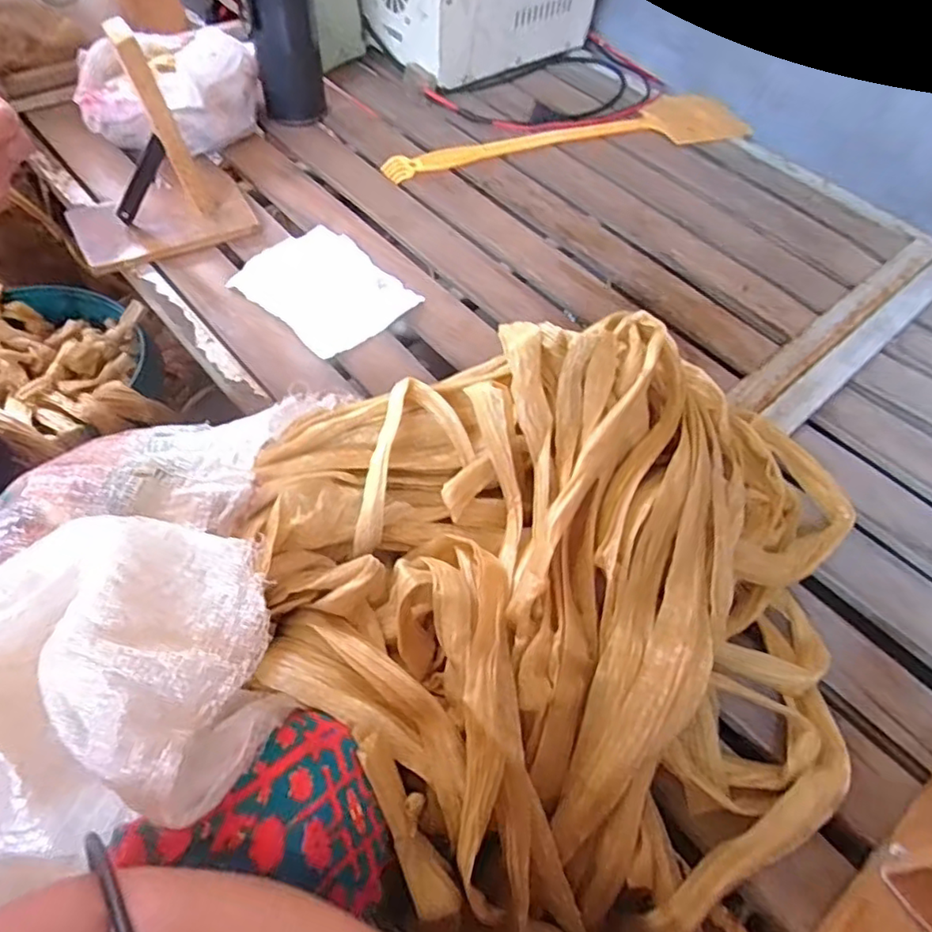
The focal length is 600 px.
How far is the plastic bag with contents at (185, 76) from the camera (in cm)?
70.7
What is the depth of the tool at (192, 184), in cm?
56.9
